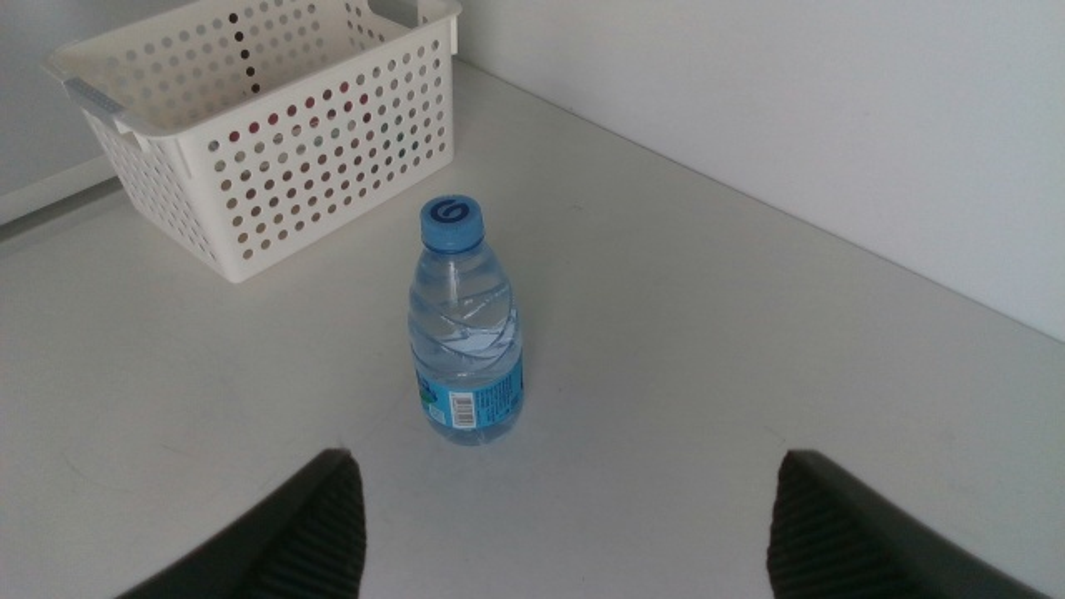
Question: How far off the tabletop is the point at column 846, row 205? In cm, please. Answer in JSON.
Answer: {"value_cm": 3}

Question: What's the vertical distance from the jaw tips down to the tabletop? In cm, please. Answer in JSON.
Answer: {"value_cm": 28}

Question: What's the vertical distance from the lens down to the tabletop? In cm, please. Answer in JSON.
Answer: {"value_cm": 39}

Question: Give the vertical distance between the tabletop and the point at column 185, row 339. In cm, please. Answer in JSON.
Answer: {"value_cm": 0}

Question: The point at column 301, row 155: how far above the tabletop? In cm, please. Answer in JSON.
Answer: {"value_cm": 9}

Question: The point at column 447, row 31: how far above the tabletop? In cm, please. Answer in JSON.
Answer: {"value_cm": 13}

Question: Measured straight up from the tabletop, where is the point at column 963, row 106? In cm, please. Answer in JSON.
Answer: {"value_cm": 14}

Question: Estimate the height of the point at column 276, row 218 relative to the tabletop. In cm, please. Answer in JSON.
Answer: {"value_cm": 5}

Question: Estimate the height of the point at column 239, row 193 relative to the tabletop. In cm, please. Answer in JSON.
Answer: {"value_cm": 9}

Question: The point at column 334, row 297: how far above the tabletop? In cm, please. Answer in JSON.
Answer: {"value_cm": 0}

